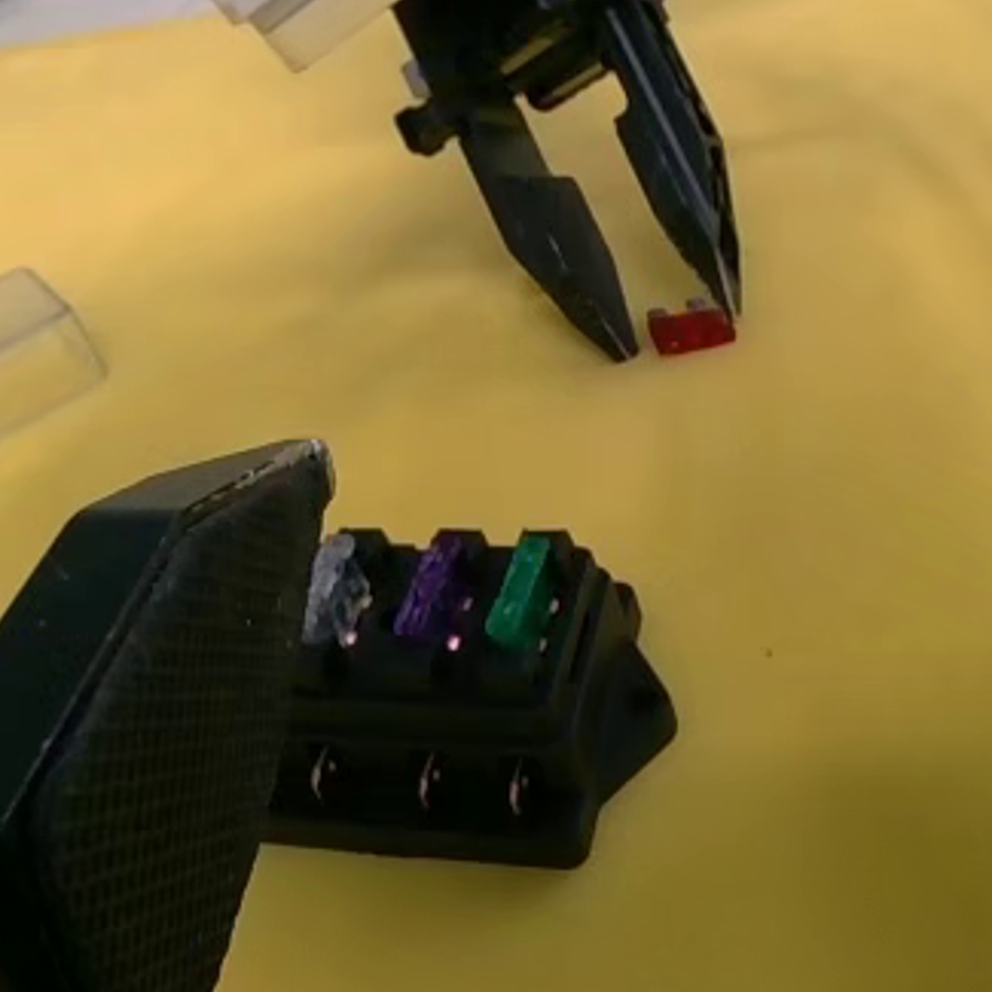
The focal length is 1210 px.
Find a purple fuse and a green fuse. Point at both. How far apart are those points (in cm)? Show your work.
Purple fuse: at (425, 618), depth ≈ 18.5 cm
Green fuse: at (520, 611), depth ≈ 18.0 cm
Offset in the image plane ≈ 1.5 cm
Depth offset = 18.5 − 18.0 = 0.5 cm
Straight-line distance = √(offset in the image plane² + depth offset²) = √(1.5² + 0.5²) = 1.6 cm
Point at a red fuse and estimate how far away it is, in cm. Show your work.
Location: (697, 328)
Opposite edges: (653, 337), (727, 317)
Size in the image = √((727 − 653)² + (337 − 317)²) = 77 px
True size ≈ 1.7 cm
Distance from the camera = focal length × true size / size in the image = 1210 × 1.7 / 77 = 26.7 cm
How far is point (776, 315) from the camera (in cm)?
27.9
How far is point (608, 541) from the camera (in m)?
0.232
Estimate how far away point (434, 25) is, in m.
0.276
